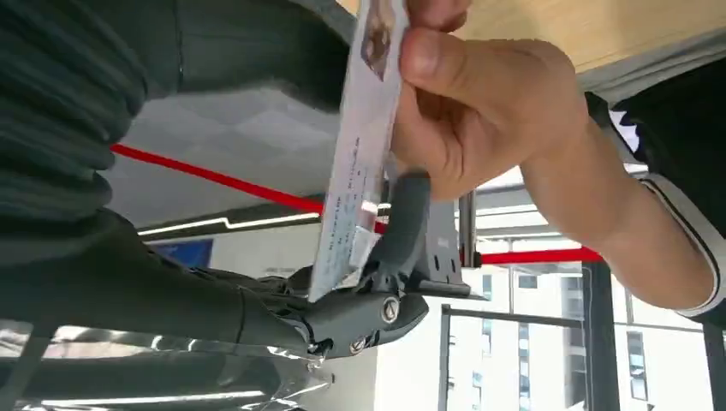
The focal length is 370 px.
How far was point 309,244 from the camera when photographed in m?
4.250

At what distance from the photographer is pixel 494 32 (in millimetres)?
422

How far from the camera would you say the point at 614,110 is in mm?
775

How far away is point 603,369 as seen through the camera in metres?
2.673

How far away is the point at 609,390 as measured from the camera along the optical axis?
8.646 feet

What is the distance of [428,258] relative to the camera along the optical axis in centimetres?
121.1
